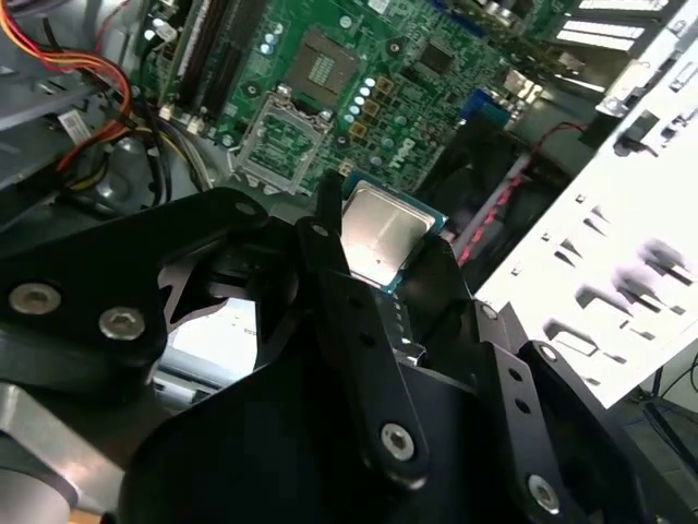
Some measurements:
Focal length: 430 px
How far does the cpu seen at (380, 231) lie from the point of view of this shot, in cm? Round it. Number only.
15
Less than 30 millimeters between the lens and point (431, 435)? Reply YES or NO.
NO
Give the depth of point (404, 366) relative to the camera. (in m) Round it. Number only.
0.09
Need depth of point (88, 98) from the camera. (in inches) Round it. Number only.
12
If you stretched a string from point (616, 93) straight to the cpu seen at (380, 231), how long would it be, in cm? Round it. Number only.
15
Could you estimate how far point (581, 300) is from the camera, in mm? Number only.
425
